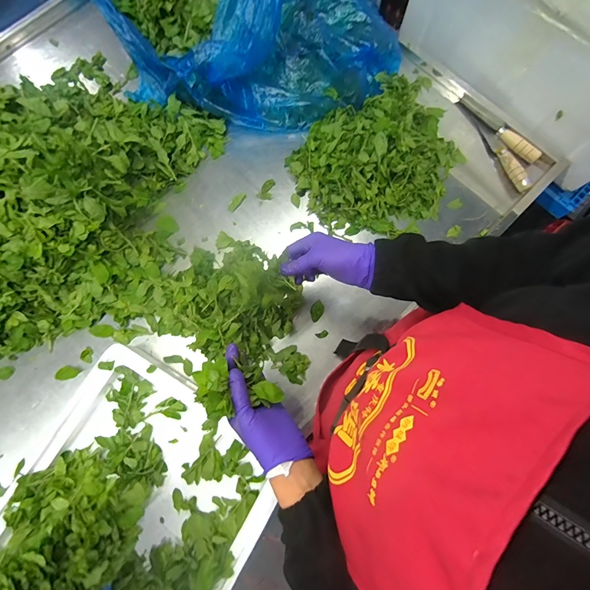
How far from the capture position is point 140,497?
0.431 metres

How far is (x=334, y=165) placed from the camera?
0.617 meters

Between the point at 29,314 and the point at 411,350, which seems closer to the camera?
the point at 411,350

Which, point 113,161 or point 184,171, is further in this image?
point 184,171

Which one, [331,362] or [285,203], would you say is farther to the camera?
[285,203]

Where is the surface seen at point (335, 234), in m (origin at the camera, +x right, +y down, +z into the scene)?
(0.080, -0.119, 0.630)

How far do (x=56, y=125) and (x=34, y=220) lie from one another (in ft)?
0.566

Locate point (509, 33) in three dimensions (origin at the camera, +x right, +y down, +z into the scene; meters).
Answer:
(0.384, -0.469, 0.577)

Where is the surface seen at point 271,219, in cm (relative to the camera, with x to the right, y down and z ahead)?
(-4.8, -15.0, 63.9)

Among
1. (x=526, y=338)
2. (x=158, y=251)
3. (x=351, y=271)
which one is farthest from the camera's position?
(x=158, y=251)

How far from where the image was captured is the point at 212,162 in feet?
2.199

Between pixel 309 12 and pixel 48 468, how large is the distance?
0.920 meters

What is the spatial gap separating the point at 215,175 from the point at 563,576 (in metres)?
0.696

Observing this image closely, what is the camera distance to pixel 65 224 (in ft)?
1.749

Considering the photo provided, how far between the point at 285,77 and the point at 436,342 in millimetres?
602

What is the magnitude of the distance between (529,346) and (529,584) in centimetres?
12.7

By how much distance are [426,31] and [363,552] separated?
88.9 centimetres

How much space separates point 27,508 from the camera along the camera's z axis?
1.617 feet

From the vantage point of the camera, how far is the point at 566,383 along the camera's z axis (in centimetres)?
18.3

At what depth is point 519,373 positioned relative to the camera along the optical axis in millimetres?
207

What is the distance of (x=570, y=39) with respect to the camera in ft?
1.692

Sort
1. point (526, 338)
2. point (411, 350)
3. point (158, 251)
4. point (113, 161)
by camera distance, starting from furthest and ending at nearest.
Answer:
point (158, 251) > point (113, 161) > point (411, 350) > point (526, 338)

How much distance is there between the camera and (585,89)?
556mm
